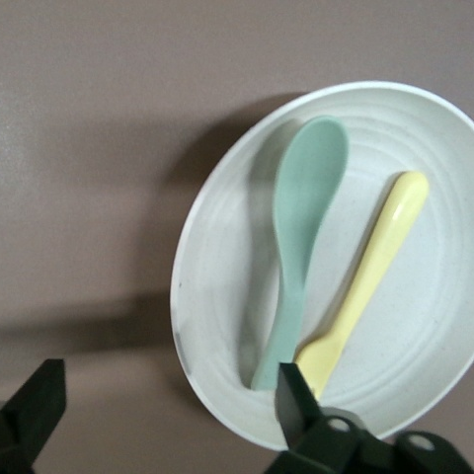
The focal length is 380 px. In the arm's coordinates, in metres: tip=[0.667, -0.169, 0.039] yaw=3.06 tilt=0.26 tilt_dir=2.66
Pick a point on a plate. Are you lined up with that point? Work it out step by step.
Plate: pixel (424, 326)
Spot straight below the gripper: (157, 343)
Error right in the image ≈ 0.168 m
Error up in the image ≈ -0.009 m, ignoring height (the point only appears above the landing spot because of the viewpoint)
Image right, in the arm's axes = (cos(yaw), sin(yaw)) = (cos(3.06), sin(3.06)) = (-0.997, 0.082)
Image up, in the arm's axes = (-sin(yaw), cos(yaw)) = (-0.082, -0.997)
Move = error right × image right + error up × image up = 0.168 × (-0.997, 0.082) + (-0.009) × (-0.082, -0.997) = (-0.167, 0.023) m
Target = tip + move = (0.667, -0.169) + (-0.167, 0.023) = (0.500, -0.146) m
Distance to move = √((-0.167)² + 0.023²) = 0.169 m
Lined up (within 0.02 m)? 0.169 ≥ 0.02, so no
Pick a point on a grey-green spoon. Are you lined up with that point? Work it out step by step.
Grey-green spoon: pixel (312, 167)
Spot straight below the gripper: (157, 343)
Error right in the image ≈ 0.076 m
Error up in the image ≈ 0.090 m
Image right, in the arm's axes = (cos(yaw), sin(yaw)) = (cos(3.06), sin(3.06)) = (-0.997, 0.082)
Image up, in the arm's axes = (-sin(yaw), cos(yaw)) = (-0.082, -0.997)
Move = error right × image right + error up × image up = 0.076 × (-0.997, 0.082) + 0.090 × (-0.082, -0.997) = (-0.083, -0.083) m
Target = tip + move = (0.667, -0.169) + (-0.083, -0.083) = (0.584, -0.252) m
Distance to move = √((-0.083)² + (-0.083)²) = 0.117 m
Lined up (within 0.02 m)? 0.117 ≥ 0.02, so no
